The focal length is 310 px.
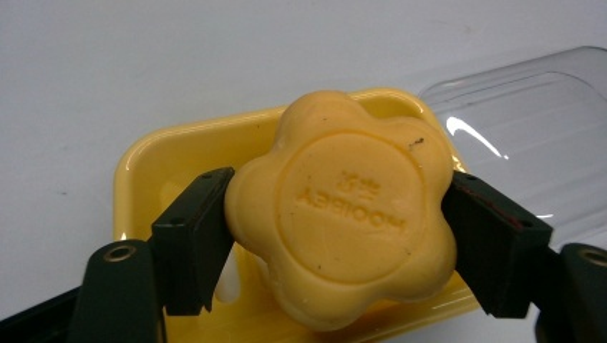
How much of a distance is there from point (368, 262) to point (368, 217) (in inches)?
0.41

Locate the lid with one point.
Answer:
(531, 136)

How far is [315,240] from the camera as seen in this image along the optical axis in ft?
0.249

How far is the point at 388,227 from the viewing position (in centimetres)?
7.5

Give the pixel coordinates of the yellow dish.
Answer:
(153, 152)

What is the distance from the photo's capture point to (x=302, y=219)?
0.077 meters

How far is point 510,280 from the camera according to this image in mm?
72

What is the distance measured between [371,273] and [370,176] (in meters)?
0.023

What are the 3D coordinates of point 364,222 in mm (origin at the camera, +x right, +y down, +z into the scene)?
(15, 12, 76)

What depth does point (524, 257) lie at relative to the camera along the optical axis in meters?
0.070

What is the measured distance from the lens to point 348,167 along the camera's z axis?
0.076 meters

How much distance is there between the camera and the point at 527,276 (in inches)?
2.80

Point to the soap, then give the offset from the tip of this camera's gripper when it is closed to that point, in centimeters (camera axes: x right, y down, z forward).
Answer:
[341, 223], offset (0.0, 0.5, -3.8)

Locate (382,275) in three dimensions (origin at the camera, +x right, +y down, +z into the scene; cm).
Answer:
(1.9, 2.5, 7.4)

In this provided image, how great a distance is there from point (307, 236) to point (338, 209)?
0.033ft

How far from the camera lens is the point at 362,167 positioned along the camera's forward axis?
7.6cm

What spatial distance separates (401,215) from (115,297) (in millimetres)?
62
